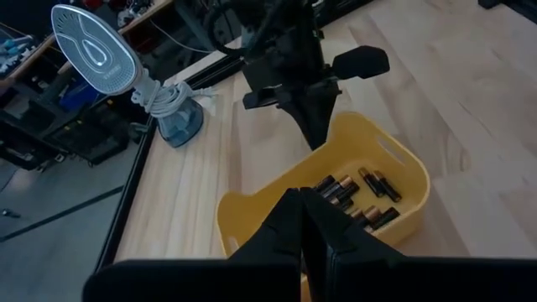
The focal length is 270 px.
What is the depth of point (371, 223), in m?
0.29
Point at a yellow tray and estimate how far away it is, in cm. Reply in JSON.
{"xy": [361, 146], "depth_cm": 33.4}
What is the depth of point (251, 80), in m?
0.29
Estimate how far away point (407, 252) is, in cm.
26.9
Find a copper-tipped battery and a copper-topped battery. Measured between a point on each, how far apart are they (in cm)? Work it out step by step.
Copper-tipped battery: pixel (392, 193), depth ≈ 29.7 cm
Copper-topped battery: pixel (336, 187), depth ≈ 33.6 cm
Gap across the image ≈ 5.2 cm
Depth gap = 33.6 - 29.7 = 3.9 cm
Distance = √(gap across the image² + depth gap²) = √(5.2² + 3.9²) = 6.5 cm
